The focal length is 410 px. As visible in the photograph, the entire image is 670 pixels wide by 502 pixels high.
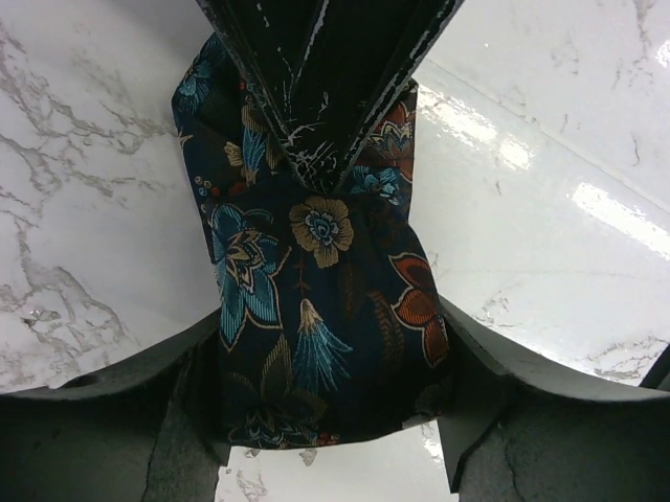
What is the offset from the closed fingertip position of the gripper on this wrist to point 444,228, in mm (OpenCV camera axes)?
(43, -28, 14)

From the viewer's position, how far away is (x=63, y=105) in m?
0.130

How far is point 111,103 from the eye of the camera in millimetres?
132

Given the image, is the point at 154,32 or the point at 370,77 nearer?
the point at 370,77

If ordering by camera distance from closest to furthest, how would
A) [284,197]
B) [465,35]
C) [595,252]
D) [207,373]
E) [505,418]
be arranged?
[505,418], [207,373], [284,197], [465,35], [595,252]

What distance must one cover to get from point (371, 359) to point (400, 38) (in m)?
0.075

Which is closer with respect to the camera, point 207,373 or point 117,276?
point 207,373

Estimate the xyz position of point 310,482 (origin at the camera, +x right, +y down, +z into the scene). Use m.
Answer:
(-0.014, 0.107, 0.189)

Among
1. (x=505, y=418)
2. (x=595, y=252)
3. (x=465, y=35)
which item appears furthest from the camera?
(x=595, y=252)

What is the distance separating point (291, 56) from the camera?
10.1 cm

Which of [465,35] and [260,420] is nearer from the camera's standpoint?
[260,420]

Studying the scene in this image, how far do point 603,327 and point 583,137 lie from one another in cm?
9.0

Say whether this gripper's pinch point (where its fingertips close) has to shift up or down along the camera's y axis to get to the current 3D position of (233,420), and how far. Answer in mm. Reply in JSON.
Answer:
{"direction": "down", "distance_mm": 22}

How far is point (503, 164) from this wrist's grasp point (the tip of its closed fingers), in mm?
84

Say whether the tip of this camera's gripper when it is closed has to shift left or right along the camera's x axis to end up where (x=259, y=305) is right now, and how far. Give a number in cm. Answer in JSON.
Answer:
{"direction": "left", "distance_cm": 1.8}

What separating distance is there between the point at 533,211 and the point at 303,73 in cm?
11.3

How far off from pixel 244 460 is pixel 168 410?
122mm

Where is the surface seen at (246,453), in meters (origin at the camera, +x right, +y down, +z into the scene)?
(-0.042, 0.088, 0.179)

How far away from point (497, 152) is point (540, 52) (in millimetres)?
38

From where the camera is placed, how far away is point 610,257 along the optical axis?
0.592 ft

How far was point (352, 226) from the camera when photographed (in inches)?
4.64

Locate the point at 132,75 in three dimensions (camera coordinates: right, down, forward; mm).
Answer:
(-67, -57, 131)

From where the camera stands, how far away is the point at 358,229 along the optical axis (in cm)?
11.8

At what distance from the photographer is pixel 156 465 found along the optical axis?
7.1 cm

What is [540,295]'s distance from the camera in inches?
7.09

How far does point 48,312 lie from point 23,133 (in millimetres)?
63

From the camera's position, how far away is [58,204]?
0.454 ft
